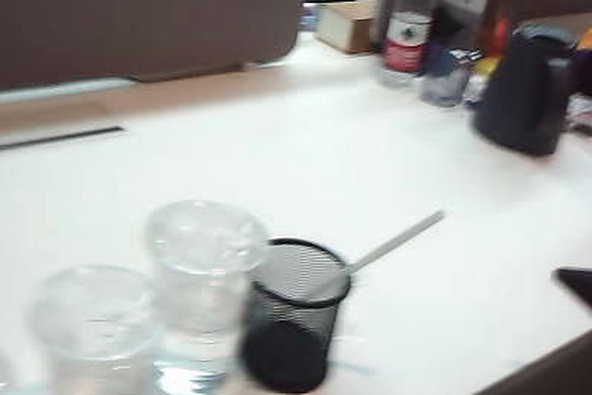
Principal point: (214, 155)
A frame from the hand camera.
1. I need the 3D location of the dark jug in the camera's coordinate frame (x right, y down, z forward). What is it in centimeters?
[46.5, -6.9, 102.9]
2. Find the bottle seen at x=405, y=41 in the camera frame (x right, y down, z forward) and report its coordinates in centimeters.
[33.8, -20.3, 120.2]
